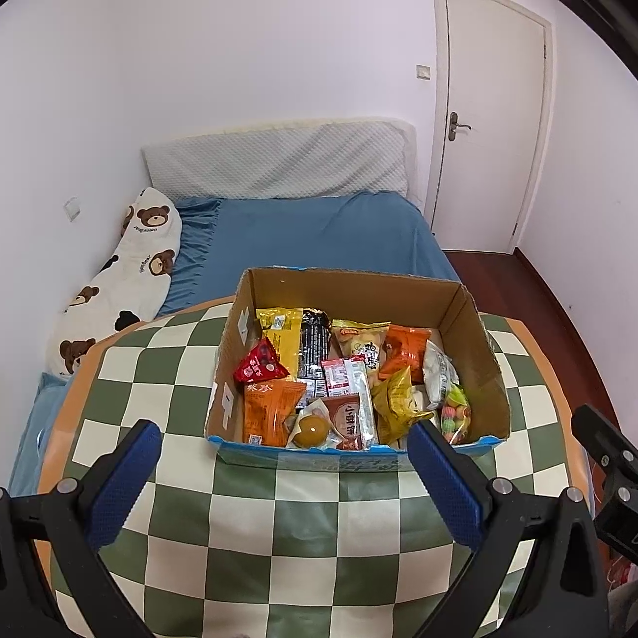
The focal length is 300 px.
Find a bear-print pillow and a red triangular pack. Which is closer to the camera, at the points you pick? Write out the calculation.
Bear-print pillow: pixel (123, 295), depth ≈ 103.8 cm
Red triangular pack: pixel (259, 366), depth ≈ 37.3 cm
Depths: 37.3 < 103.8
Answer: red triangular pack
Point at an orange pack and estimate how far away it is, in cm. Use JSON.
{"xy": [271, 410], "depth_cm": 35.6}
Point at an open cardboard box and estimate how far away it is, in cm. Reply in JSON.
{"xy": [484, 339], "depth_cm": 34.0}
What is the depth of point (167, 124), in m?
1.301
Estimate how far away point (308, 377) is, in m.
0.395
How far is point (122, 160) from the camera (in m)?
1.234
